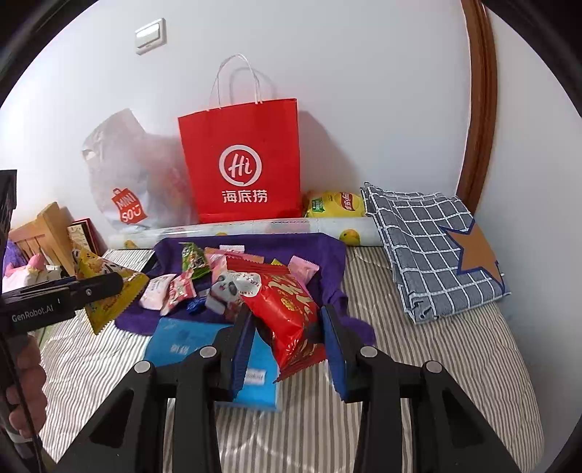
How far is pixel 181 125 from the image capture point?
34.0cm

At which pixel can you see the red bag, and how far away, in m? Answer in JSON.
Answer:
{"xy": [243, 164], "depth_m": 0.391}

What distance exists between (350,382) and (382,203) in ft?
1.258

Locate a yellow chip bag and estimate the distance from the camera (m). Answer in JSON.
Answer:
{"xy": [334, 204], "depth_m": 0.484}

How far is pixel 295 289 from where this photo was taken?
12.2 cm

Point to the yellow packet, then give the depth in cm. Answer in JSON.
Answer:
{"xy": [128, 290], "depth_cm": 16.1}

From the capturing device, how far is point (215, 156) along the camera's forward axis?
1.264ft

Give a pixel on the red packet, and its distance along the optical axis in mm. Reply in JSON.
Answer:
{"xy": [287, 309], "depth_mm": 99}

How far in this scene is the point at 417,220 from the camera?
1.326 ft

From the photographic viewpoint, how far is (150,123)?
41.6 cm

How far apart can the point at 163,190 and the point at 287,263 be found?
0.313 m

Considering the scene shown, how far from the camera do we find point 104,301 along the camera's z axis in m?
0.137

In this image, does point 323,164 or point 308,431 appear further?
point 323,164

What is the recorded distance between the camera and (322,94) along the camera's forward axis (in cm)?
38.5

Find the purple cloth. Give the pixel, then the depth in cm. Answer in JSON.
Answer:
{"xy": [327, 251], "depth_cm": 37.5}

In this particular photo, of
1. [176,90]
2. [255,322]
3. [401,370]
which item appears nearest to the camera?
[401,370]

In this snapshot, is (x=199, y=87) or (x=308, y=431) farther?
(x=199, y=87)

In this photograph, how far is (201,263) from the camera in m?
0.369

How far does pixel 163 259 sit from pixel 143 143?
0.836ft

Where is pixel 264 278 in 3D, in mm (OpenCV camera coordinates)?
(-12, 13, 112)

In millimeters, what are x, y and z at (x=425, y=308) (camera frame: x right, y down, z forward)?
(195, 79, 267)

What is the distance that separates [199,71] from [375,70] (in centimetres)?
38.2

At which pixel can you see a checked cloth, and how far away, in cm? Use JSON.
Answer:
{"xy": [429, 247], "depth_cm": 35.3}
